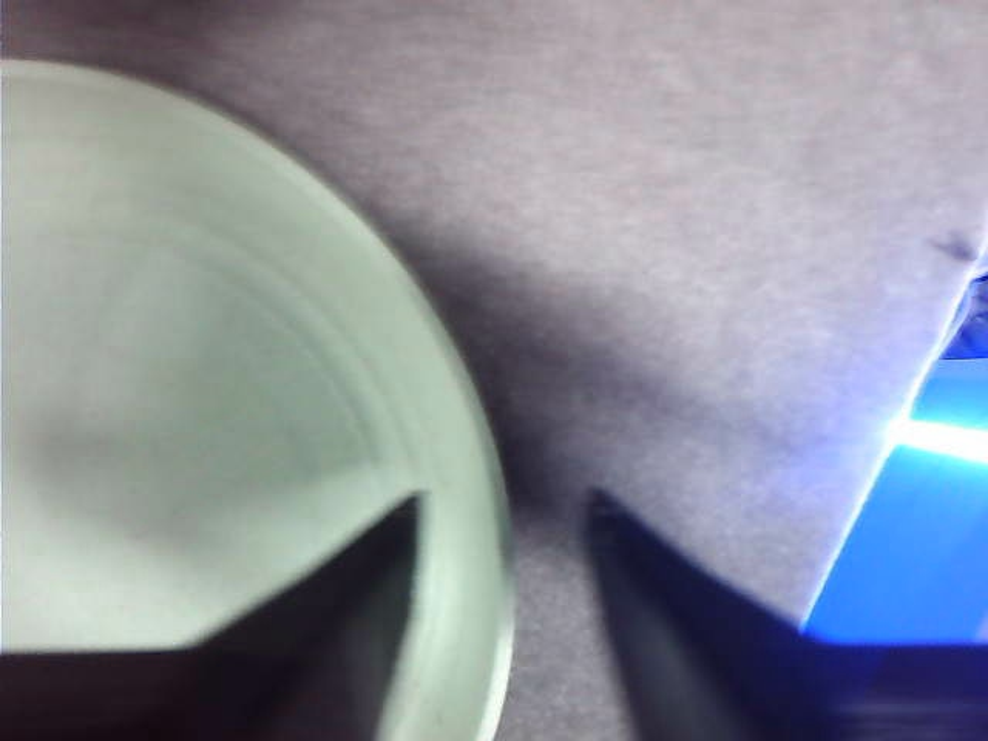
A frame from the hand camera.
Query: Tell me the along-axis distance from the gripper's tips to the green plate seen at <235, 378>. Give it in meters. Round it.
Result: 0.03
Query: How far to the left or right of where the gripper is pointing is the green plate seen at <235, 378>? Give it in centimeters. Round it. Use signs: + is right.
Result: -6
